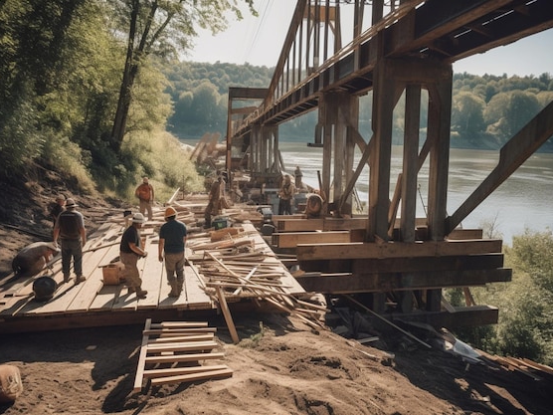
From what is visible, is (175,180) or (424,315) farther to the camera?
(175,180)

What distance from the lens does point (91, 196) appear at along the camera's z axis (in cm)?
1770

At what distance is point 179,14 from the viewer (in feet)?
83.2

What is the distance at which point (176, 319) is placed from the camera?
6563mm

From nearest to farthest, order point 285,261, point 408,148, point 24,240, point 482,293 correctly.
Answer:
point 408,148 → point 285,261 → point 24,240 → point 482,293

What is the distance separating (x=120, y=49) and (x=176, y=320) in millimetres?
22940

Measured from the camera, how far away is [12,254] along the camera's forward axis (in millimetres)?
10164

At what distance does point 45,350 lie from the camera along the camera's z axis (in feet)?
19.0

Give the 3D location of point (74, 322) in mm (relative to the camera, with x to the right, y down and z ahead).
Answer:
(-3025, 1726, 6282)

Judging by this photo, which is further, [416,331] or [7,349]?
[416,331]

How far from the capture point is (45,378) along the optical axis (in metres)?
5.03

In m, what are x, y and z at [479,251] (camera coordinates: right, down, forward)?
(3.81, 0.82, 7.72)

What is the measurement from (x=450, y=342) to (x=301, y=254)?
3.82 m

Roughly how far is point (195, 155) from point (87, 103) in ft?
67.4

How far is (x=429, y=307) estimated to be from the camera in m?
8.66

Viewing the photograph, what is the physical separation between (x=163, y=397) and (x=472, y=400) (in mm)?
4617

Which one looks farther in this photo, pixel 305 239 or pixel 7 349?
pixel 305 239

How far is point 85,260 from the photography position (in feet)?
28.0

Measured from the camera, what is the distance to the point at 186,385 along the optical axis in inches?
189

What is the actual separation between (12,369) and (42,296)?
71.4 inches

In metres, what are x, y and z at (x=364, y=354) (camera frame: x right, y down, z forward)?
(1.36, 2.26, 6.37)

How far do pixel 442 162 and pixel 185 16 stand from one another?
2261 centimetres

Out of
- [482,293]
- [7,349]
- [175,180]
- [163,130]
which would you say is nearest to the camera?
[7,349]
